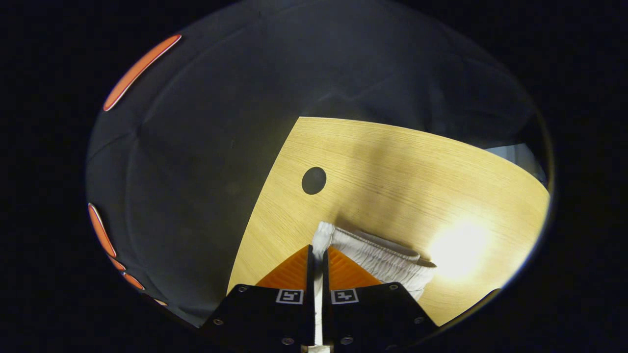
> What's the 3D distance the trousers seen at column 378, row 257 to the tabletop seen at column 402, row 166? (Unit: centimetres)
13.1 centimetres
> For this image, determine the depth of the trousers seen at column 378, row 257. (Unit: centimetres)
13.7 centimetres
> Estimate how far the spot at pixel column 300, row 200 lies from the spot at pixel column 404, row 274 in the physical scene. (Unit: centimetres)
20.3 centimetres
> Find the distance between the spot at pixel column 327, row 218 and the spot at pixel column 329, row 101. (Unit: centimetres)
31.1 centimetres
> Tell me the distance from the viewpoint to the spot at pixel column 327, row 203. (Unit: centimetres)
23.1 centimetres
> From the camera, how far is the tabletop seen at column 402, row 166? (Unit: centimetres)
18.4 centimetres
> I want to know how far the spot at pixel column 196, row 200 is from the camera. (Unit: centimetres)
21.2 centimetres
